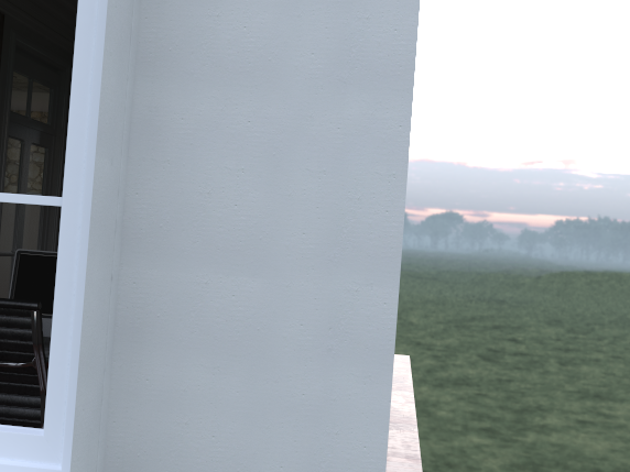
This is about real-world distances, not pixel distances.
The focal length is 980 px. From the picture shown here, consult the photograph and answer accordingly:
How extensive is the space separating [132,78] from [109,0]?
0.89ft

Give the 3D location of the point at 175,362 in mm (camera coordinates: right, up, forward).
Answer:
(-347, -315, 2420)

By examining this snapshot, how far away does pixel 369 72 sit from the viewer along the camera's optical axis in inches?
94.2

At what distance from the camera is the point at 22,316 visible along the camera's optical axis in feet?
13.4

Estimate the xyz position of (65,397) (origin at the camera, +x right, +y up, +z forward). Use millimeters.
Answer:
(-597, -387, 2319)

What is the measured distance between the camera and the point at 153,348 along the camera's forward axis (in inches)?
95.5

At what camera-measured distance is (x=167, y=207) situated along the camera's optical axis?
7.97 ft

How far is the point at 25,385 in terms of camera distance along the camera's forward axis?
4.18 metres

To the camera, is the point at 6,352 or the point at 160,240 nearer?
the point at 160,240

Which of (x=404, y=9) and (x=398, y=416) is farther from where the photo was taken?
(x=398, y=416)

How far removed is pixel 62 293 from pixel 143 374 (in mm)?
294

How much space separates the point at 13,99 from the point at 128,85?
16.6ft

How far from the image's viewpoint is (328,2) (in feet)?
7.89

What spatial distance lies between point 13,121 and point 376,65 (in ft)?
17.2

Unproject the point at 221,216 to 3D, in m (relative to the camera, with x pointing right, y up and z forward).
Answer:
(-0.23, 0.05, 2.42)

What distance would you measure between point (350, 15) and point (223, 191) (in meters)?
0.54

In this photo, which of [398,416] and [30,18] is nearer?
[30,18]

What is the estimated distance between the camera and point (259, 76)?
2415 mm

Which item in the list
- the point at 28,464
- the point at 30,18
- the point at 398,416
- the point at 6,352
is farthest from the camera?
the point at 398,416

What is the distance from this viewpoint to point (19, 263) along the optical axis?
4757mm

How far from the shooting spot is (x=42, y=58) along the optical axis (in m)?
7.43

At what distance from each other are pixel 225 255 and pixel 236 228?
0.07m

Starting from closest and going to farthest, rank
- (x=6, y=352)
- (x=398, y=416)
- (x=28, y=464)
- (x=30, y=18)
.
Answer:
(x=28, y=464) → (x=6, y=352) → (x=30, y=18) → (x=398, y=416)
